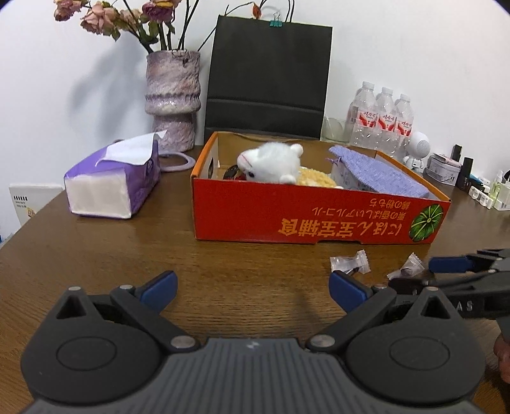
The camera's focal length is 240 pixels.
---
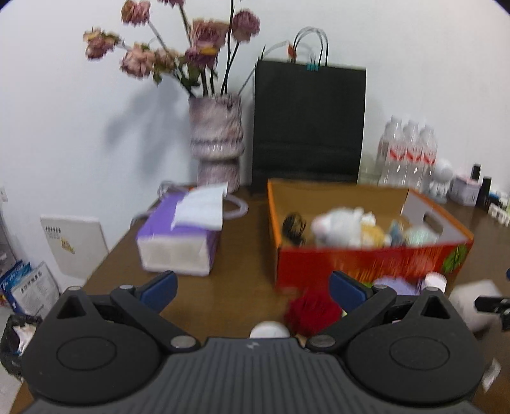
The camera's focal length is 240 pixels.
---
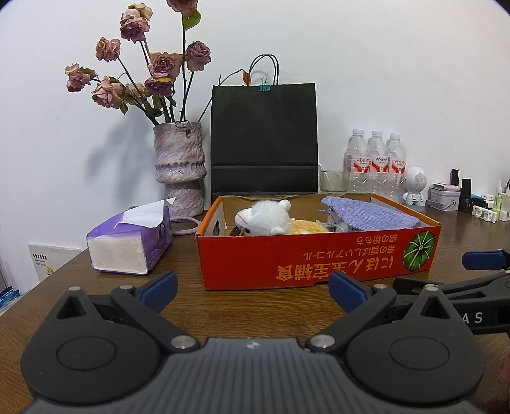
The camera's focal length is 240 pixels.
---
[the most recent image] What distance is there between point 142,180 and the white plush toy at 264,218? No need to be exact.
Just about 22 inches.
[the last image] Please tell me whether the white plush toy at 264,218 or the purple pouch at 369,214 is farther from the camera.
Farther: the purple pouch
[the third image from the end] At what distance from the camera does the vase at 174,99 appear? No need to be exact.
Close to 18 inches.
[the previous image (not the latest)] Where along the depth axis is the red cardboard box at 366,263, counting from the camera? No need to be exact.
Its depth is about 10 inches.
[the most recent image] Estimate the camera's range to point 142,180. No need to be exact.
That's 27 inches.
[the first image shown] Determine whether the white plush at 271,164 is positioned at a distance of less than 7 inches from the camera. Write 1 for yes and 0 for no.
0
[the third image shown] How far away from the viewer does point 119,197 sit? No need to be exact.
The camera is 28 inches from point 119,197.
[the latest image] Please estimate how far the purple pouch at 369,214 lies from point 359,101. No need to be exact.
About 18 inches apart.
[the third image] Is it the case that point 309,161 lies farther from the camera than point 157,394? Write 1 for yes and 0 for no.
1
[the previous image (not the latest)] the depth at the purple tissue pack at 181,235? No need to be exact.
Roughly 11 inches.
